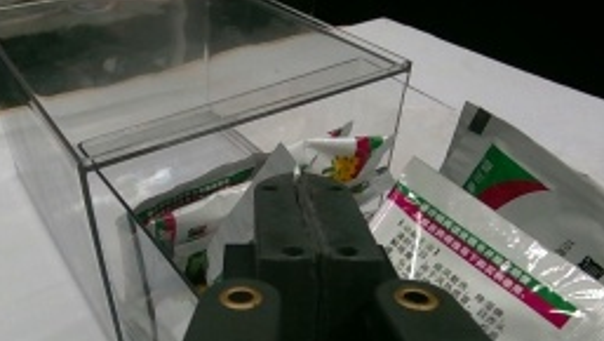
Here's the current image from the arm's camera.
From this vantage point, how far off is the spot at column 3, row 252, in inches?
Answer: 10.5 inches or so.
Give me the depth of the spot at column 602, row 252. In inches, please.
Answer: Close to 6.5 inches.
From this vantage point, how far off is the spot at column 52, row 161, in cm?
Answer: 19.2 centimetres.
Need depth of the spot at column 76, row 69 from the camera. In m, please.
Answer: Around 0.320 metres.
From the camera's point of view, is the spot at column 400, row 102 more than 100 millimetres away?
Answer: Yes
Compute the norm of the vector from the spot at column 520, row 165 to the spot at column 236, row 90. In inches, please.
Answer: roughly 9.1 inches
